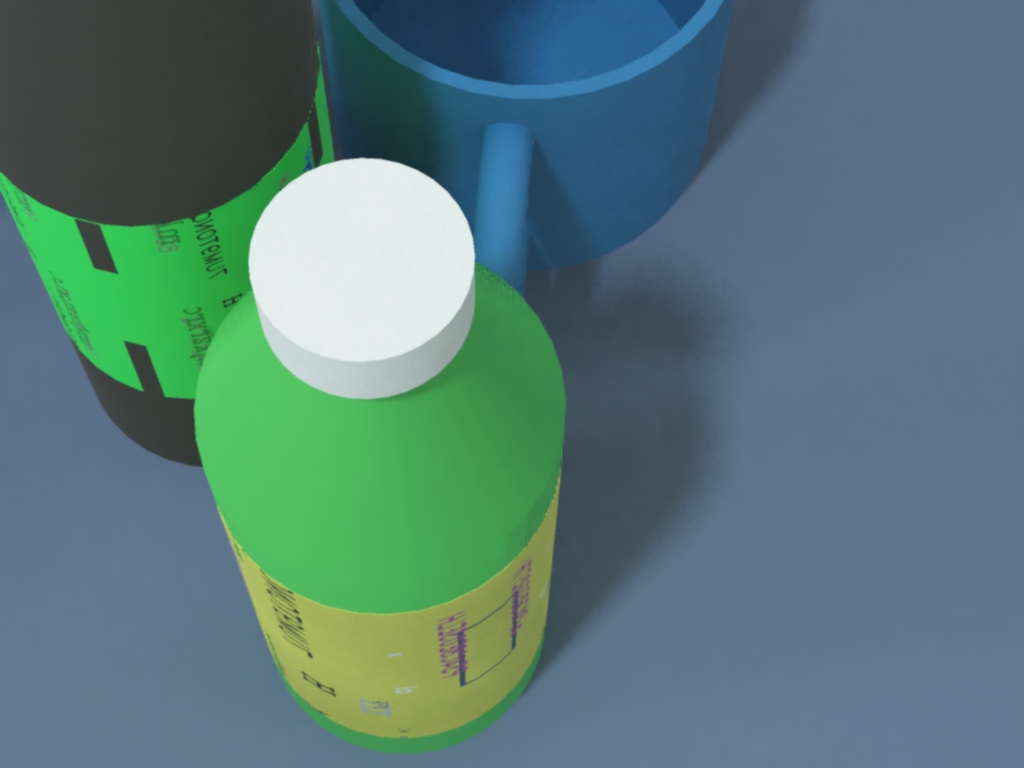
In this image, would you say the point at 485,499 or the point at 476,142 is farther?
the point at 476,142

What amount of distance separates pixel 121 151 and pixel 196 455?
0.434 feet

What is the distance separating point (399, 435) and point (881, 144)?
221mm

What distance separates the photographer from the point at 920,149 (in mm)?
476

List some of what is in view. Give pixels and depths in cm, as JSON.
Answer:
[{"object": "bottle", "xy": [386, 458], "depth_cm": 29.3}]

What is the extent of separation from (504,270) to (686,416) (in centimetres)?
7.3

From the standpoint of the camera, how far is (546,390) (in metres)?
0.316

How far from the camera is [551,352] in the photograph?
32.3 cm

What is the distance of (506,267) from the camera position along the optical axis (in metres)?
0.396

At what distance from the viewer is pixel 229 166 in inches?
13.02

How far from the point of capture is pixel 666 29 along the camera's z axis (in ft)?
1.585

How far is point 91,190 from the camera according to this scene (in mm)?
327

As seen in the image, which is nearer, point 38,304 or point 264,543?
point 264,543

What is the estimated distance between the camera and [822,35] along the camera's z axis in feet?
1.601

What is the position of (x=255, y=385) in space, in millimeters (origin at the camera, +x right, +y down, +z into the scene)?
(-37, 0, 297)

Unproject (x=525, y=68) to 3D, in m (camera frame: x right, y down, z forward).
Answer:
(0.003, -0.073, 0.479)

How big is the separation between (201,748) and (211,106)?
0.158 metres

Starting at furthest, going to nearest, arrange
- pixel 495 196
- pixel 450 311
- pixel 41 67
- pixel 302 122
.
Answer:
pixel 495 196 > pixel 302 122 > pixel 41 67 > pixel 450 311
